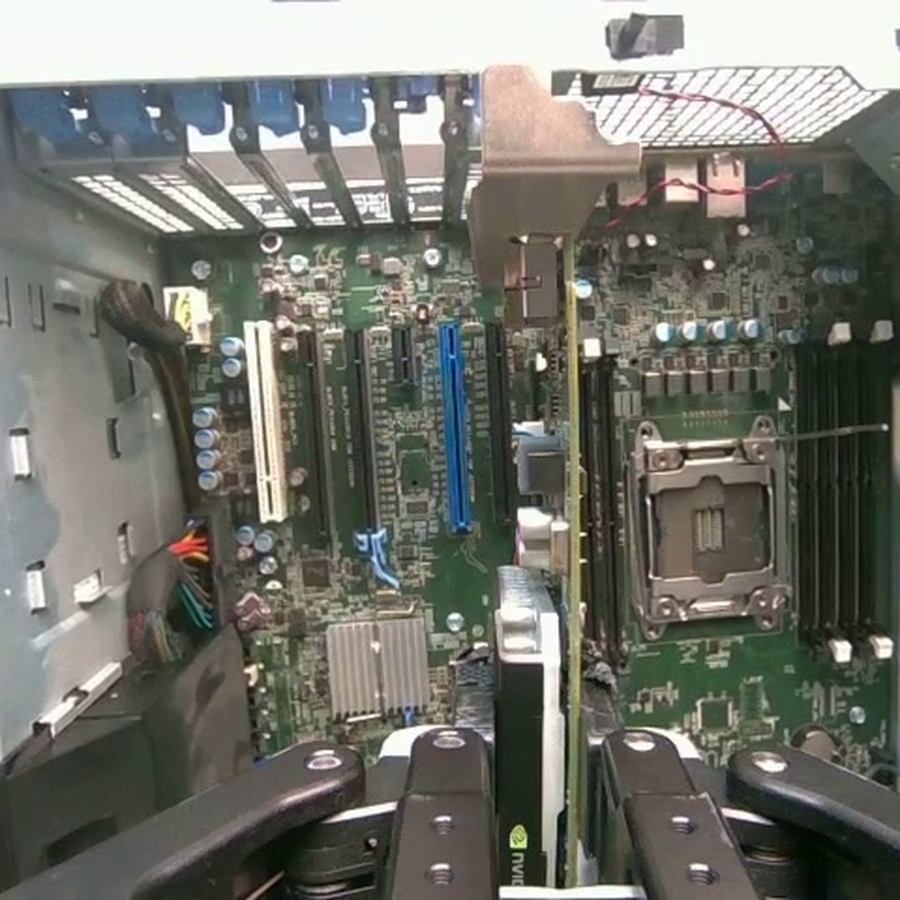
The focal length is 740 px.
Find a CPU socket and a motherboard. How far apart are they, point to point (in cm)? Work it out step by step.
CPU socket: at (707, 497), depth ≈ 34.3 cm
Motherboard: at (381, 432), depth ≈ 33.1 cm
Difference across the image ≈ 15.3 cm
Depth difference = 34.3 - 33.1 = 1.2 cm
Distance = √(difference across the image² + depth difference²) = √(15.3² + 1.2²) = 15.3 cm
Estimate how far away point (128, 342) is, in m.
0.283
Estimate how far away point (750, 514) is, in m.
0.346
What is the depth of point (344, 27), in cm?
17.3
